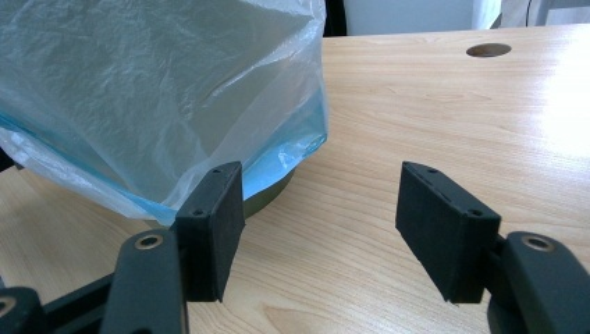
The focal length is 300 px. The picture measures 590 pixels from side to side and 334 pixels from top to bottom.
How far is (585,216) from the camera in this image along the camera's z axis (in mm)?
177

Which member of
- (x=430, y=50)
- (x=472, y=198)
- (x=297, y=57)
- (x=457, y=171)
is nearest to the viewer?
(x=472, y=198)

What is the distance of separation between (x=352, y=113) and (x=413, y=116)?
6.7cm

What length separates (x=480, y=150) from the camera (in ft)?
0.80

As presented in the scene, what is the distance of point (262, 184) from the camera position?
0.17 metres

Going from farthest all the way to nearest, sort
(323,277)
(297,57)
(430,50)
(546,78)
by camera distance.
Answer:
(430,50) → (546,78) → (323,277) → (297,57)

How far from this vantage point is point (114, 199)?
0.16m

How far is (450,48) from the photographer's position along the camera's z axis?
42.2 centimetres

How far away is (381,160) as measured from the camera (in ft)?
0.87

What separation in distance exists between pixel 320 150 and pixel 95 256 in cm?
21.9

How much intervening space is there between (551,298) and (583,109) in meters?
0.29

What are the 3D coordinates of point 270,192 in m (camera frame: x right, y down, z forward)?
(-0.020, 0.022, 0.251)

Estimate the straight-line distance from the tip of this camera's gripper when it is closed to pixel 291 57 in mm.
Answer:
79

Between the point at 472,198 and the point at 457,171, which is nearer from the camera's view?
the point at 472,198

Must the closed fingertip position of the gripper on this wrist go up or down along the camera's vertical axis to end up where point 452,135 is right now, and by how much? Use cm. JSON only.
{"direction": "up", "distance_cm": 3.4}

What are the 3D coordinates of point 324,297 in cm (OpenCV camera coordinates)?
(1.8, 7.7, 17.7)

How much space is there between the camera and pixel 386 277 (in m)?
0.18

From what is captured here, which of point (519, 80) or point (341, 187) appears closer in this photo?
point (341, 187)

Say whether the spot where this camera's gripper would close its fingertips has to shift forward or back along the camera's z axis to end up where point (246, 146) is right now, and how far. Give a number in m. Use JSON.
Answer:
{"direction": "forward", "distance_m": 0.060}

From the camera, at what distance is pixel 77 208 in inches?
12.76

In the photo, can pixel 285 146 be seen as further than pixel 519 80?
No

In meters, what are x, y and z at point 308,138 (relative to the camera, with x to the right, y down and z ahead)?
(0.008, -0.016, 0.173)

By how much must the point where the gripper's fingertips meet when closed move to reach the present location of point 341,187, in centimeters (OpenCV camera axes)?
(3.0, 1.1, 13.7)

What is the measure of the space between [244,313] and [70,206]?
266 millimetres

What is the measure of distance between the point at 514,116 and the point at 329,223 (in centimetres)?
19.6

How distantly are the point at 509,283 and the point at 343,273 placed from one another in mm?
131

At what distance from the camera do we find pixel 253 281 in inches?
7.76
